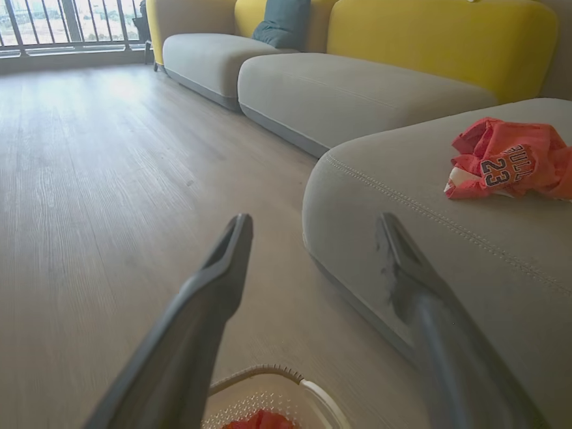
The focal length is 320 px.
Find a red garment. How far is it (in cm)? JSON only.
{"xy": [517, 156], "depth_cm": 41.5}
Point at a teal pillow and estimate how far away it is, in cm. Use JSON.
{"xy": [283, 27], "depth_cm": 183.4}
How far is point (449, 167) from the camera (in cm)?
51.8
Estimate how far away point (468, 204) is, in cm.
44.7
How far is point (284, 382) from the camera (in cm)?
42.8
